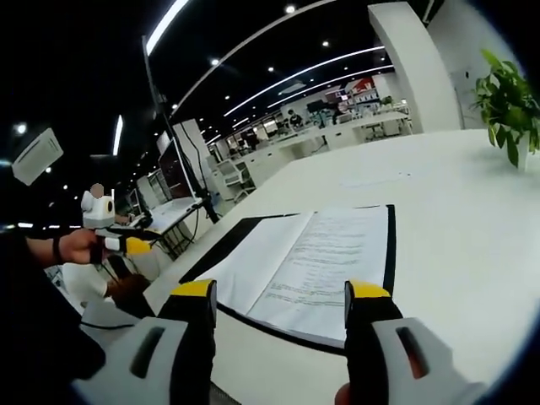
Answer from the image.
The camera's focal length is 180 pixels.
nearer of the folder located at (389, 245) and the point at (221, 187)	folder located at (389, 245)
lens-to-point at (277, 348) distance (centimeters)	17.9
the point at (242, 183) to the folder located at (389, 245) straight line (centimeters)	317.4
spatial distance the point at (211, 272) to the point at (221, 187) (centimeters)	340.9
the point at (211, 272) range from camera (centimeters)	39.4
